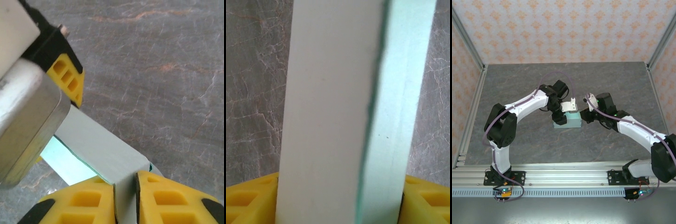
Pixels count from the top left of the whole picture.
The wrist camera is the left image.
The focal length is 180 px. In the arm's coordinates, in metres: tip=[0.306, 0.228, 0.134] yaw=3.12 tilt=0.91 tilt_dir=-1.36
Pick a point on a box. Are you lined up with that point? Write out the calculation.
Box: pixel (100, 147)
Spot straight below the gripper: (128, 179)
Offset right in the image ≈ -0.013 m
Offset up in the image ≈ 0.016 m
Image right, in the arm's axes = (cos(yaw), sin(yaw)) = (cos(3.12), sin(3.12)) = (-1.000, 0.022)
Image up, in the arm's axes = (-sin(yaw), cos(yaw)) = (-0.022, -1.000)
Move = offset right × image right + offset up × image up = -0.013 × (-1.000, 0.022) + 0.016 × (-0.022, -1.000) = (0.013, -0.016) m
Goal = tip + move = (0.306, 0.228) + (0.013, -0.016) = (0.319, 0.212) m
Distance to move = √(0.013² + (-0.016)²) = 0.021 m
Lined up (within 0.02 m)? 0.021 ≥ 0.02, so no
